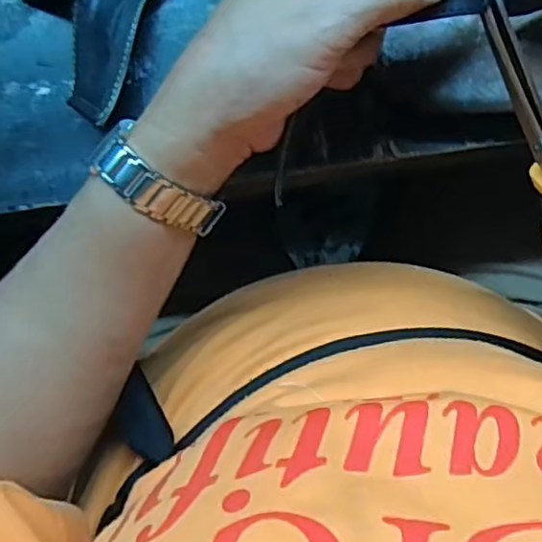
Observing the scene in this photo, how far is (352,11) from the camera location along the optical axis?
0.23m

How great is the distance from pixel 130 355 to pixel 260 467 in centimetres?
10.5

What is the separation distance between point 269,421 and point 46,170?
0.17m

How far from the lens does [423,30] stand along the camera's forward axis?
11.92 inches

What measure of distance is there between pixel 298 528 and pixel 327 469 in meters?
0.03

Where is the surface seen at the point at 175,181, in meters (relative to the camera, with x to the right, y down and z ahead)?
(-0.037, -0.036, 0.253)

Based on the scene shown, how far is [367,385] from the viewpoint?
0.926 ft

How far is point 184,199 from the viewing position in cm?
26.1

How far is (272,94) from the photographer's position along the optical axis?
0.766 feet

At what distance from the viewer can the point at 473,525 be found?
0.20 meters

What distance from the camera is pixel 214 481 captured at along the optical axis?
22.3 centimetres

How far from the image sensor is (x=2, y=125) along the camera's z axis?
32.4 centimetres

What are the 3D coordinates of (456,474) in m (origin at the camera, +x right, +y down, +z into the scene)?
(0.063, 0.068, 0.218)

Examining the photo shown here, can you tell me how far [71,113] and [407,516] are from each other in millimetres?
244

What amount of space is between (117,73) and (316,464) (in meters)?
0.20

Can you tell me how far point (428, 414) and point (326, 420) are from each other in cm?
3.7

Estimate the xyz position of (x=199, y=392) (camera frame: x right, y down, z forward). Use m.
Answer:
(-0.036, 0.062, 0.340)

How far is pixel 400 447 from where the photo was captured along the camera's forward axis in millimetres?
225
